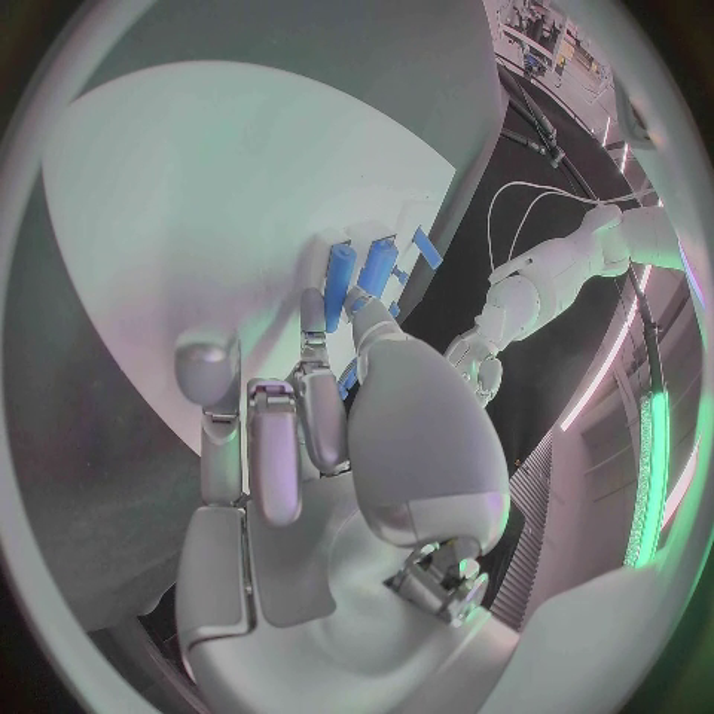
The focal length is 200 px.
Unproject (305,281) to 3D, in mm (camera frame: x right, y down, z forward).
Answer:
(-28, -38, 124)

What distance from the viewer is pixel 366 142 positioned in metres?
0.091

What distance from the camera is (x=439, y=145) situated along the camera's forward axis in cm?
15.3

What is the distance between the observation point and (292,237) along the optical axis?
0.310 feet

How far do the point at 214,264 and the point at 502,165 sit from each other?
789 millimetres

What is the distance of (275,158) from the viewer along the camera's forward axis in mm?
62

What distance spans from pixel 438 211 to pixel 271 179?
0.290 m

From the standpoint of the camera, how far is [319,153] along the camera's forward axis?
75mm

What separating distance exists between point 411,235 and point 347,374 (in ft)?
0.676

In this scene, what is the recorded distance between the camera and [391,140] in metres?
0.103

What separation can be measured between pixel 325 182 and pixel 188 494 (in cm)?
23.5

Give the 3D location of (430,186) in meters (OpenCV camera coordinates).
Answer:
(0.095, -0.160, 0.194)

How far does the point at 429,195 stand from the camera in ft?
0.671

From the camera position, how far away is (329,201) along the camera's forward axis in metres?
0.100

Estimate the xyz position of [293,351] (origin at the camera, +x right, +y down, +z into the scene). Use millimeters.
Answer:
(-47, -3, 165)

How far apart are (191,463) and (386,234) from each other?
213 millimetres

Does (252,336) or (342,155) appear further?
(252,336)

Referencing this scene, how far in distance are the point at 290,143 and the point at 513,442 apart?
139.6 cm

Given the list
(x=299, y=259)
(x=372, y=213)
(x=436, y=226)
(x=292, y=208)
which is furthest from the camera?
(x=436, y=226)

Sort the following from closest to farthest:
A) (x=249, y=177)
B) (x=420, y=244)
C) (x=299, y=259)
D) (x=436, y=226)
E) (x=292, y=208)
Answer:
(x=249, y=177) < (x=292, y=208) < (x=299, y=259) < (x=420, y=244) < (x=436, y=226)

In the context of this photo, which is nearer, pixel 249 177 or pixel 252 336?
pixel 249 177

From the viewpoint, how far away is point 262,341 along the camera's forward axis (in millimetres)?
123
